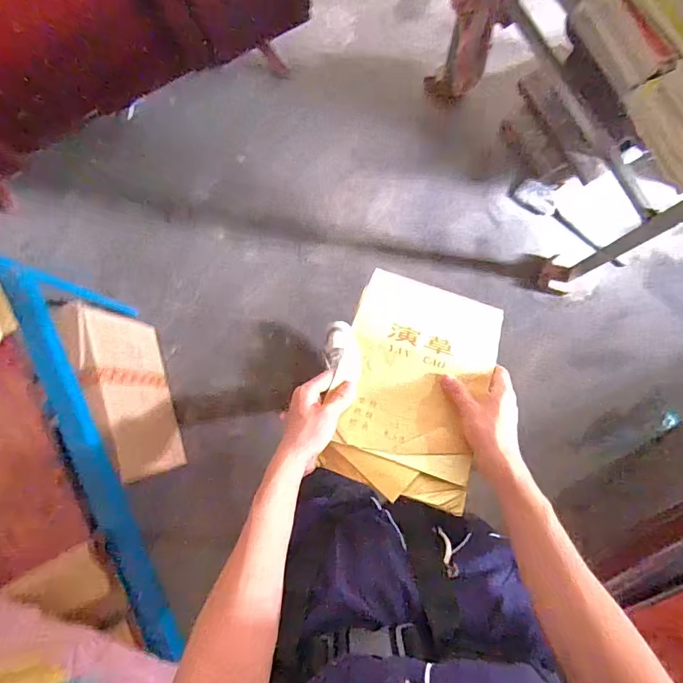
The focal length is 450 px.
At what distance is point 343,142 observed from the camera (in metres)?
1.38

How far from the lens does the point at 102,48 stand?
3.948 feet

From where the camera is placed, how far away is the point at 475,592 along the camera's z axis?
44.2 centimetres

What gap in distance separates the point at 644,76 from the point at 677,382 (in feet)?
3.21

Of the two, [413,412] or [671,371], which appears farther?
[671,371]

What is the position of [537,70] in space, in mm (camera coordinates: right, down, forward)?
(537, -741, 1226)

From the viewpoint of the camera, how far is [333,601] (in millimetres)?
419

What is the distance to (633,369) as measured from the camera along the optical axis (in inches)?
53.79

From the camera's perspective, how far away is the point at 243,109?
1.38 metres

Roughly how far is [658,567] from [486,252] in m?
0.88

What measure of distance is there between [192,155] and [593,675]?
145.4cm

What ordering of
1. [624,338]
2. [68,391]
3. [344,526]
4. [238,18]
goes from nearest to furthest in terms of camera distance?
[344,526] → [68,391] → [238,18] → [624,338]

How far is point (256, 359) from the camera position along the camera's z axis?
144.0 cm

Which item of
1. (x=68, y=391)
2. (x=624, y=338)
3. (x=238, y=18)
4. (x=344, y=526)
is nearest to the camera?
(x=344, y=526)

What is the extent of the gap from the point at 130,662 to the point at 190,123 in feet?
4.38

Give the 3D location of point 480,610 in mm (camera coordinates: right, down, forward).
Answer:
(131, 255, 425)

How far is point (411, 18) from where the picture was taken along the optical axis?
56.03 inches

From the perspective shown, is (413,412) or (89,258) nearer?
(413,412)

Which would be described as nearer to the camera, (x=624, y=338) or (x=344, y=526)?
(x=344, y=526)

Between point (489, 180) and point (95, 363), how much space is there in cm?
122.5

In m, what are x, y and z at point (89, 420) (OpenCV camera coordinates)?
(-0.536, 0.167, 0.952)

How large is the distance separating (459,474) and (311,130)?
50.71 inches

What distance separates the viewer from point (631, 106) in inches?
30.28
